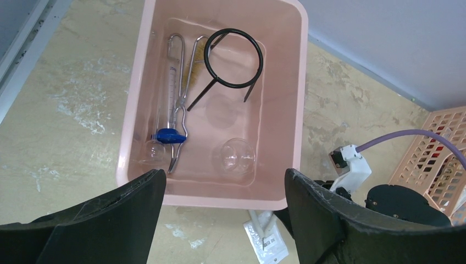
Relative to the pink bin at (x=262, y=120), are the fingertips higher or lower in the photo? lower
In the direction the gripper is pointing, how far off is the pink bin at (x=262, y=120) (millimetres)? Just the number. 213
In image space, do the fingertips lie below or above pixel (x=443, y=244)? above
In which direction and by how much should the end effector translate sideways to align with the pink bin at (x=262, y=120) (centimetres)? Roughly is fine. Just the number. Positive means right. 5
